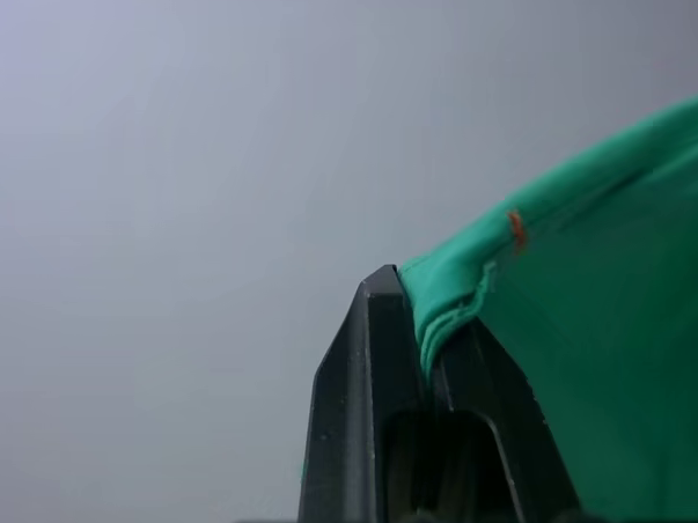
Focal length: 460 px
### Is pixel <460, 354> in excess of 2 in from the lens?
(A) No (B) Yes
B

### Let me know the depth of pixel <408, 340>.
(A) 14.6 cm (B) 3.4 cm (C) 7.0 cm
C

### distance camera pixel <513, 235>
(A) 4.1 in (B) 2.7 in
B

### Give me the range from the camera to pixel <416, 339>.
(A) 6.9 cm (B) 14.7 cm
A

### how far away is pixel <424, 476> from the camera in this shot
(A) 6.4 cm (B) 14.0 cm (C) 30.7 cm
A

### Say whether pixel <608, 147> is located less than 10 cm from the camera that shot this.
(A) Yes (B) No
A

